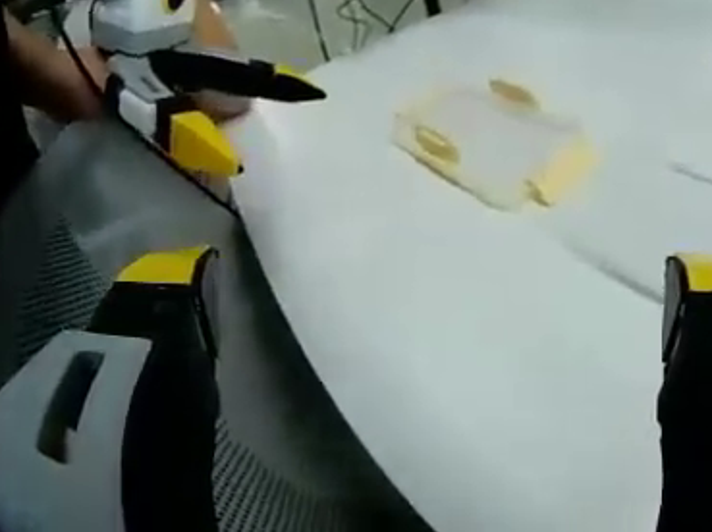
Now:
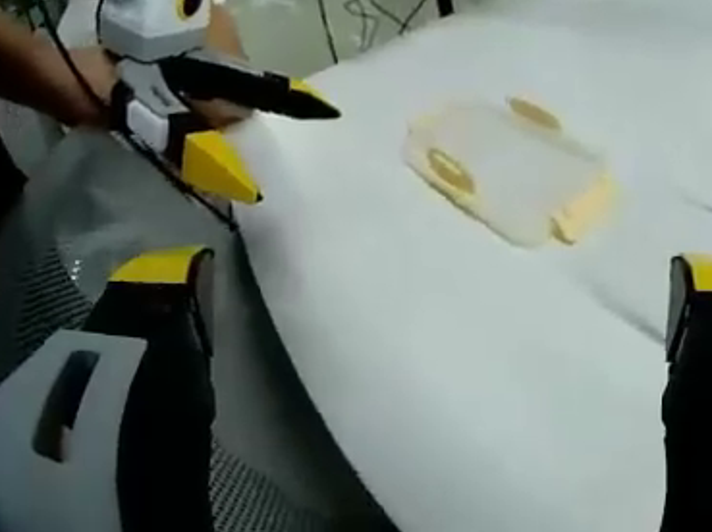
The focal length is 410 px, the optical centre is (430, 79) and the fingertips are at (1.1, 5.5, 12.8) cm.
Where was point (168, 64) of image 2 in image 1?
[157, 57]
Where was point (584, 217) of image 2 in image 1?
[562, 181]
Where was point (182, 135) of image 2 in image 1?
[168, 117]
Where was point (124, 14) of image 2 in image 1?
[113, 12]
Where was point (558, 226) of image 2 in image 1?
[537, 190]
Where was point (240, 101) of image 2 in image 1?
[229, 90]
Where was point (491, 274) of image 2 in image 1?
[474, 235]
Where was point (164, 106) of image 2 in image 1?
[152, 93]
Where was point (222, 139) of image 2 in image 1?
[210, 122]
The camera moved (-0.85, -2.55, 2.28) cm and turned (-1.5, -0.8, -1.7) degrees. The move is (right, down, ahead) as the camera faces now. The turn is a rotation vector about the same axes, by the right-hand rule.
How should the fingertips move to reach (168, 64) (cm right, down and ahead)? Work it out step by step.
In image 1: (157, 57)
Lens distortion: too large to triangulate
Depth ≈ 24.4 cm
Right of the camera ≈ -18.3 cm
Down from the camera ≈ -1.1 cm
Offset = (right, down, depth) - fingertips = (-18.3, -1.1, 24.4) - (1.1, 5.5, 12.8) = (-19.4, -6.6, 11.6) cm
Would the fingertips close on that exact spot? no
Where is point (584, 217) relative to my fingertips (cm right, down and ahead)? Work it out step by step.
In image 1: (562, 181)
Lens distortion: too large to triangulate
Depth ≈ 25.7 cm
Right of the camera ≈ 10.6 cm
Down from the camera ≈ 9.5 cm
Offset = (right, down, depth) - fingertips = (10.6, 9.5, 25.7) - (1.1, 5.5, 12.8) = (9.5, 4.0, 12.9) cm
Would the fingertips close on that exact spot? no
